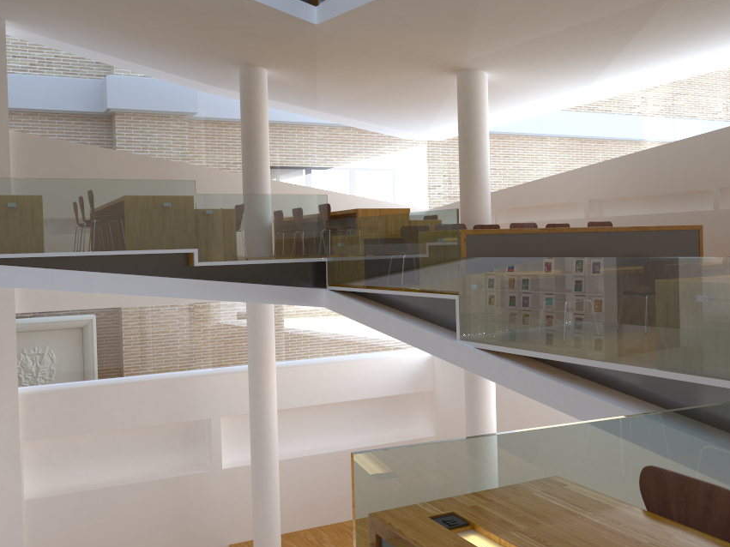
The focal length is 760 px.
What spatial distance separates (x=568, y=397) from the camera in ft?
19.3

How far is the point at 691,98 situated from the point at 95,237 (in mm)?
7344

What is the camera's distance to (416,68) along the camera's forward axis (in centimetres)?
1062

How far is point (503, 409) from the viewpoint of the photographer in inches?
518

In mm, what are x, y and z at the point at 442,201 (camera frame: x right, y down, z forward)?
(1506, -1399, 14835)

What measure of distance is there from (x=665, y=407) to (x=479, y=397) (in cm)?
523

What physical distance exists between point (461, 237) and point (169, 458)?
8392 millimetres

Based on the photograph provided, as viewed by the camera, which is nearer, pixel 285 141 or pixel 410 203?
pixel 285 141

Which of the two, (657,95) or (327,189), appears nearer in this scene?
(657,95)

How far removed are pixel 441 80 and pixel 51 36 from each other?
6237mm

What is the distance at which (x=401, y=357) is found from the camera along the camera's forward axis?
14.8 metres

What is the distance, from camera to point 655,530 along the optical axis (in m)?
2.23

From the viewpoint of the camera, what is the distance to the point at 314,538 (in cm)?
1356

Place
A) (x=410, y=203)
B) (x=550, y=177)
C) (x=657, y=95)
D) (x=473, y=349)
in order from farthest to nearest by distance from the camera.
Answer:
1. (x=410, y=203)
2. (x=550, y=177)
3. (x=657, y=95)
4. (x=473, y=349)

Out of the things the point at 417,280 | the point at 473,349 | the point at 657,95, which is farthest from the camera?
the point at 657,95

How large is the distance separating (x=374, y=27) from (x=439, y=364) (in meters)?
7.71

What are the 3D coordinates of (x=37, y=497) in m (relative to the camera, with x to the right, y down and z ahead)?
(-5.16, 3.53, 12.00)

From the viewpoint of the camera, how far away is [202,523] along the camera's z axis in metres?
13.2

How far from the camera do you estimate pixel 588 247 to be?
774 centimetres

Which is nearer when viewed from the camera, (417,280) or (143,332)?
(417,280)

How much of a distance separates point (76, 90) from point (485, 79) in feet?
21.8

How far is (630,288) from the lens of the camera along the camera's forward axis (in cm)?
537

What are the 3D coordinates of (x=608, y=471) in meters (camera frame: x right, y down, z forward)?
(0.92, 0.75, 2.89)
